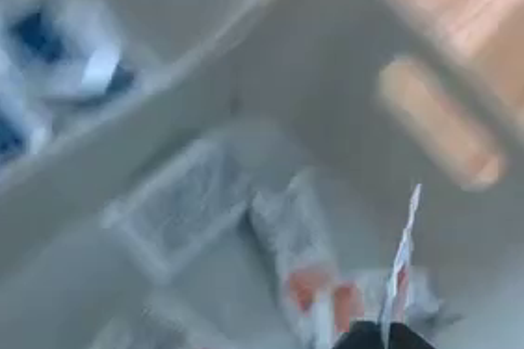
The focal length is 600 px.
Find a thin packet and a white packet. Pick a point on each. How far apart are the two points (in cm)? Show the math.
Thin packet: pixel (288, 225), depth ≈ 23.3 cm
White packet: pixel (168, 221), depth ≈ 21.3 cm
Difference across the image ≈ 4.1 cm
Depth difference = 23.3 - 21.3 = 2.0 cm
Distance = √(difference across the image² + depth difference²) = √(4.1² + 2.0²) = 4.6 cm
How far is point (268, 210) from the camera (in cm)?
23.0
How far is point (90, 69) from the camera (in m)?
0.20
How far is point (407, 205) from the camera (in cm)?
23.9
